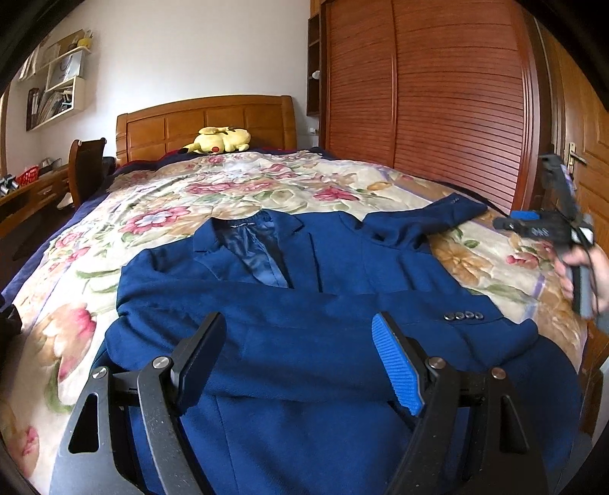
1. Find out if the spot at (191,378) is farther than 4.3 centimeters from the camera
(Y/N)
Y.
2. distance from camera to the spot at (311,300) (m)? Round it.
About 0.26 meters from the camera.
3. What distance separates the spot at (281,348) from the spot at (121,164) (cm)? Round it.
Somewhere around 181 centimeters.
